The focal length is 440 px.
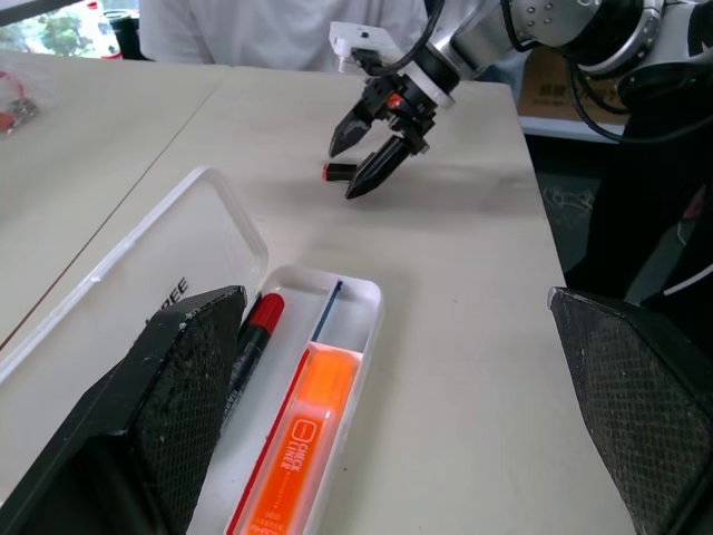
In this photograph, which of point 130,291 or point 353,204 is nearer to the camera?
point 130,291

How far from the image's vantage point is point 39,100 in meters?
0.54

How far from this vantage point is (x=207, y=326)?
0.261ft

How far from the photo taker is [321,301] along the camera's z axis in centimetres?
31.8

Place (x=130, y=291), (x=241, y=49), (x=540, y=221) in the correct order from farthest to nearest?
(x=241, y=49)
(x=540, y=221)
(x=130, y=291)

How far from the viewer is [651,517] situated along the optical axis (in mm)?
67

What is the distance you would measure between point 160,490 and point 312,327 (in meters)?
0.24

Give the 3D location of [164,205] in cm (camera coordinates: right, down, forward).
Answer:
(-10.4, -3.5, 23.7)

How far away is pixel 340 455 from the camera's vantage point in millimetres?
242

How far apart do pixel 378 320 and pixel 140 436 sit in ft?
0.81

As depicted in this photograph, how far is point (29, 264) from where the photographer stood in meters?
0.34

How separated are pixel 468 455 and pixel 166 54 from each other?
0.84 metres

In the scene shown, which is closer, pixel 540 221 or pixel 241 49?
pixel 540 221

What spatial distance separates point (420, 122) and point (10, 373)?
1.061ft

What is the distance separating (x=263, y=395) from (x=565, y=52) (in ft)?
1.13

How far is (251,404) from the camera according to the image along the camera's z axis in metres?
0.26

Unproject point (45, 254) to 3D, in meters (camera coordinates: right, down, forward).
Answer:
(-0.250, -0.013, 0.349)

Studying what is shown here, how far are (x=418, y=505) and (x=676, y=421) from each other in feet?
0.63

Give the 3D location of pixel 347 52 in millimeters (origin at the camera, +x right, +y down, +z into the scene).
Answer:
(-7, -166, 332)

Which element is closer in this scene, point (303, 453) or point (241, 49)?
point (303, 453)

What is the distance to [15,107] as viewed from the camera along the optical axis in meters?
0.49

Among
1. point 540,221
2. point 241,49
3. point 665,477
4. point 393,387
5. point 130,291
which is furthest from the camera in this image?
point 241,49

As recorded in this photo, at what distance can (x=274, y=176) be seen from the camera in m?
0.43
